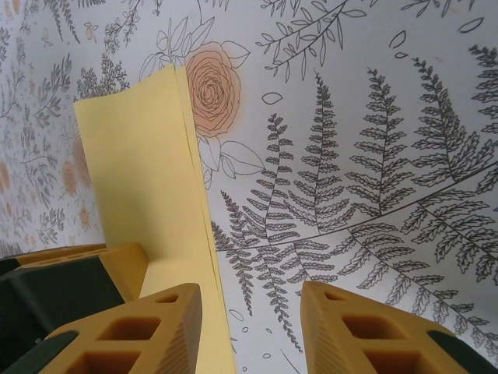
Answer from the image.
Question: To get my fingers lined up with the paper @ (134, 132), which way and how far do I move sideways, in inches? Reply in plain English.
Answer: Close to 2.6in to the left.

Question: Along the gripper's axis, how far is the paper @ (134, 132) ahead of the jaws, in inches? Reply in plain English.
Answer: About 4.1in, forward only.

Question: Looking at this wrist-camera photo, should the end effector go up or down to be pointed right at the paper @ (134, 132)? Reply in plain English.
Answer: It's up.

